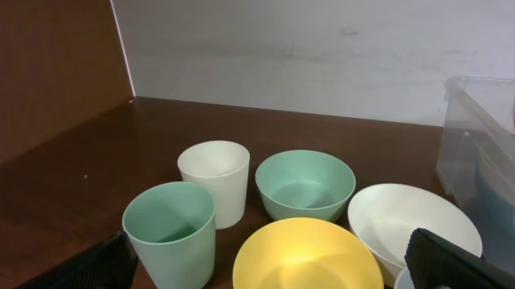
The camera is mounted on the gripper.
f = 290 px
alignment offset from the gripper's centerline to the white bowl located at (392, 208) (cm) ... right 14.1 and down 14.6
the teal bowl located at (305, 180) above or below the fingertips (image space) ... above
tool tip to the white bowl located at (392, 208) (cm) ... 28.6
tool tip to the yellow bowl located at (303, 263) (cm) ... 21.2
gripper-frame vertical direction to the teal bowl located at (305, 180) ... down
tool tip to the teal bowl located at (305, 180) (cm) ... 31.8
